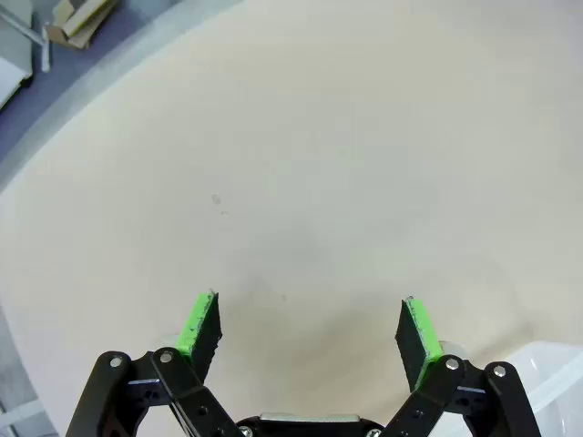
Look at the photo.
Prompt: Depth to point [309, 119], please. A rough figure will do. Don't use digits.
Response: Twenty-five centimetres

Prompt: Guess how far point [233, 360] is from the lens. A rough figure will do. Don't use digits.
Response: Twenty-four centimetres

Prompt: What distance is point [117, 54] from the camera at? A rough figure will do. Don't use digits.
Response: One hundred twenty-six centimetres

